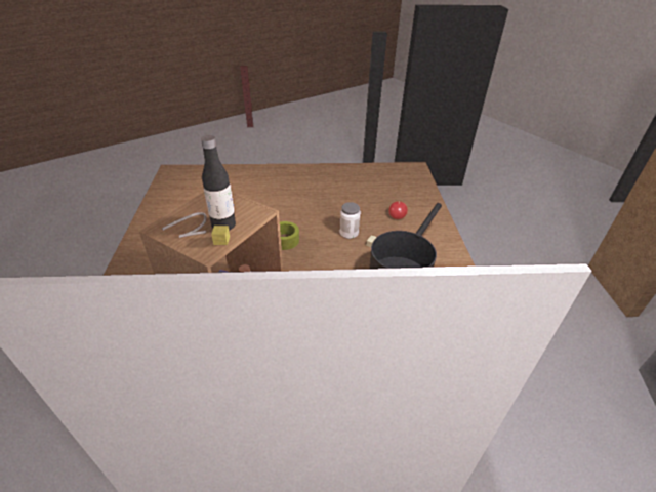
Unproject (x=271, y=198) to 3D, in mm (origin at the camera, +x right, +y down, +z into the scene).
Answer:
(-232, -194, 1673)

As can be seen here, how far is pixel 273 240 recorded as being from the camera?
3.759 ft

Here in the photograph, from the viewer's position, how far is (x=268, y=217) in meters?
1.052

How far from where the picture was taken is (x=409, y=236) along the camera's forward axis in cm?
134.1

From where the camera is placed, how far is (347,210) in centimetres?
141.4

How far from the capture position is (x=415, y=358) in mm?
998

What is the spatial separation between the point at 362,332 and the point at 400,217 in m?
0.720

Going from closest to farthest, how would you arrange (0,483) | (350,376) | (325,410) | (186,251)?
(186,251), (350,376), (325,410), (0,483)

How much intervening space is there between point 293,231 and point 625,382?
72.15 inches

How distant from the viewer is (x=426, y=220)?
1.359 meters

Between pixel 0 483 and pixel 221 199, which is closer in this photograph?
pixel 221 199

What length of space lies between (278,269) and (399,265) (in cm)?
41.6

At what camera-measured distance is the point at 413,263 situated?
1379 mm

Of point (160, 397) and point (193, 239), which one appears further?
point (160, 397)

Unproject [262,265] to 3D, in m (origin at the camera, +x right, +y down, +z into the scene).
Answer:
(-0.197, 0.061, 1.245)

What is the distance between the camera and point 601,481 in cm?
167.4

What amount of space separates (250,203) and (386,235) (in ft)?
1.540

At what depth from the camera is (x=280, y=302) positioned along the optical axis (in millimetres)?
846

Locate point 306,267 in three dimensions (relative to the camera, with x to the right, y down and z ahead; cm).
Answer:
(-7.0, 7.0, 136.4)

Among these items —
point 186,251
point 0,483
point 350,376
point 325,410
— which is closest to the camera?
point 186,251

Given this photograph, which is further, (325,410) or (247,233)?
(325,410)

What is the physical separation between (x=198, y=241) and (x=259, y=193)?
75.6 centimetres

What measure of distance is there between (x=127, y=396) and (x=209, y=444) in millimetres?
324
